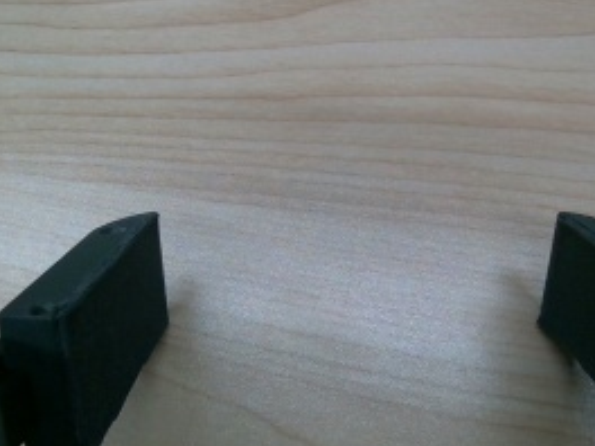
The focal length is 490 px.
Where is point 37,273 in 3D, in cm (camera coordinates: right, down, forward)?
(-5.7, 1.1, 10.9)

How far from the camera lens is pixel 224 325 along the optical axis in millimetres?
103

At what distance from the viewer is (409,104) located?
129 millimetres

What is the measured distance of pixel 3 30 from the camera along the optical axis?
0.145 m

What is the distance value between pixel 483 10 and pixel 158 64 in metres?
0.098

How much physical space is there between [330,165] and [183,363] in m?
0.057

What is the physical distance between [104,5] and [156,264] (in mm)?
101

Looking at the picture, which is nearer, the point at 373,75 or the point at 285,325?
the point at 285,325

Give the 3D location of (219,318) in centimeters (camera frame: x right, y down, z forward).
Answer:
(-1.6, 2.0, 10.4)

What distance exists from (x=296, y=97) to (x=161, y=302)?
0.213 feet

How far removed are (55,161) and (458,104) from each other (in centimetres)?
10.5

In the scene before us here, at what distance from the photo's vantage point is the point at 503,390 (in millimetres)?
95

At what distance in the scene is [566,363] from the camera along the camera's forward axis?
0.318ft

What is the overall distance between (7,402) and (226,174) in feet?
0.229

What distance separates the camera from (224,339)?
0.102 m

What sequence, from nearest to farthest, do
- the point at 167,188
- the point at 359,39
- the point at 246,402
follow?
the point at 246,402 → the point at 167,188 → the point at 359,39

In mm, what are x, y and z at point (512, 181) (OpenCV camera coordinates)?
(52, -10, 117)

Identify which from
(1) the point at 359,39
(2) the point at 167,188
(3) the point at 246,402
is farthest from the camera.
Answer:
(1) the point at 359,39

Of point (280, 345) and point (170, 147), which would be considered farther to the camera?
point (170, 147)

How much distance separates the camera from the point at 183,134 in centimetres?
12.6

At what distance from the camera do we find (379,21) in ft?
0.471

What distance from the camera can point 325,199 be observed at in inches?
4.58

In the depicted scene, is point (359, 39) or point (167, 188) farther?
point (359, 39)
